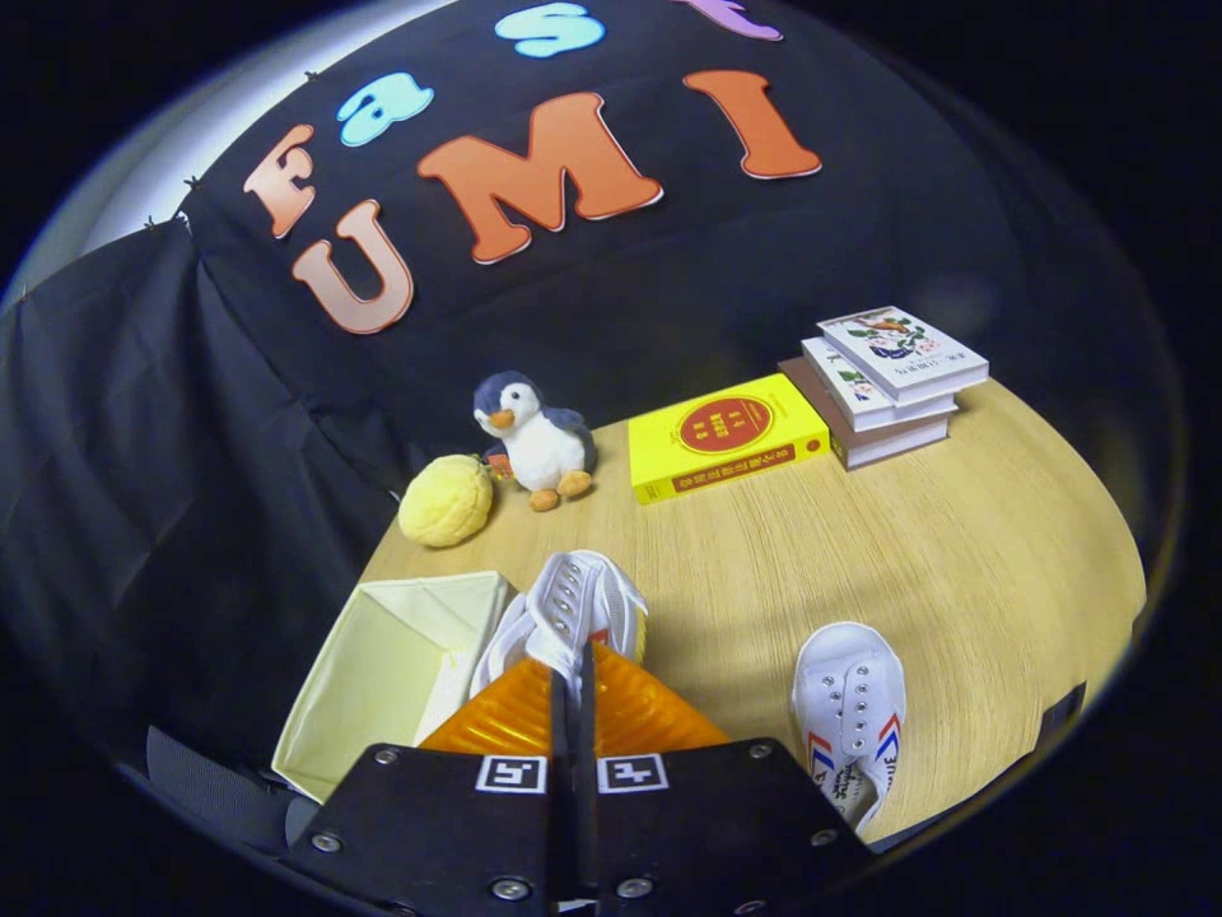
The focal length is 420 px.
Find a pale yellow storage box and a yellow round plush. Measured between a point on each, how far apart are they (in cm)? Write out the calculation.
Pale yellow storage box: at (386, 661), depth ≈ 36.3 cm
Yellow round plush: at (446, 501), depth ≈ 60.3 cm
Offset across the image ≈ 17.7 cm
Depth offset = 60.3 − 36.3 = 24.0 cm
Total distance = √(offset across the image² + depth offset²) = √(17.7² + 24.0²) = 29.8 cm
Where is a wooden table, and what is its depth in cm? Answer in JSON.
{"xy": [890, 562], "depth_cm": 29.9}
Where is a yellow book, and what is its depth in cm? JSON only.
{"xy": [723, 437], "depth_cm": 50.9}
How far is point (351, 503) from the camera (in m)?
1.05
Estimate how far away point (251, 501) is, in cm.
85.3
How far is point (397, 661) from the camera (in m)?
0.38
